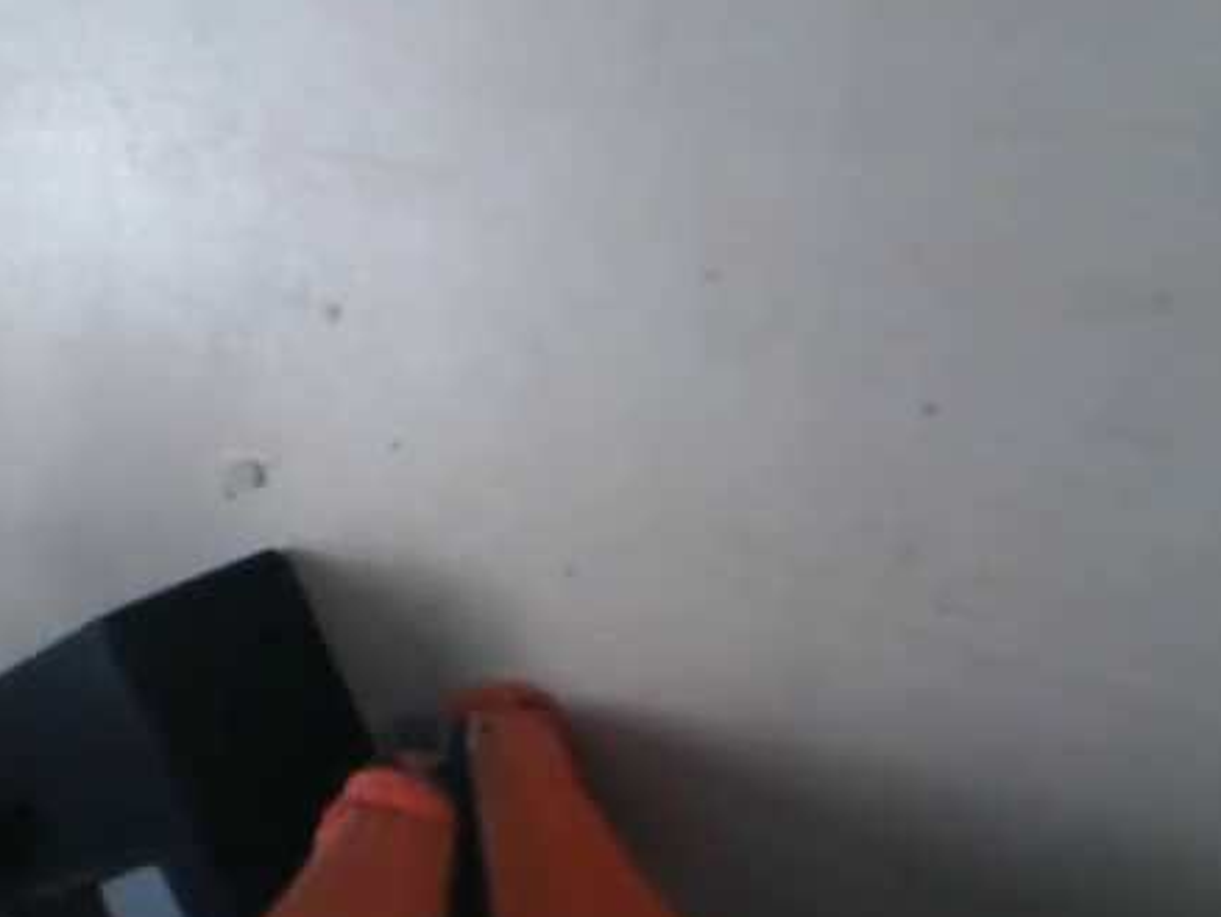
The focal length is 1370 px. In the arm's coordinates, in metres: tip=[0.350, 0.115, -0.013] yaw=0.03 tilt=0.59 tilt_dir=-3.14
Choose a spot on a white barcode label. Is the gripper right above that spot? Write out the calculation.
White barcode label: pixel (143, 912)
Going straight down, the gripper lands at: (512, 786)
Gap right in the image ≈ -0.019 m
Gap up in the image ≈ -0.004 m
Image right, in the arm's axes = (cos(yaw), sin(yaw)) = (cos(0.03), sin(0.03)) = (1.000, 0.030)
Image up, in the arm's axes = (-sin(yaw), cos(yaw)) = (-0.030, 1.000)
Move = gap right × image right + gap up × image up = -0.019 × (1.000, 0.030) + (-0.004) × (-0.030, 1.000) = (-0.019, -0.005) m
Goal = tip + move = (0.350, 0.115) + (-0.019, -0.005) = (0.331, 0.110) m
Distance to move = √((-0.019)² + (-0.005)²) = 0.01965 m
Lined up (within 0.02 m)? 0.01965 < 0.02, so yes
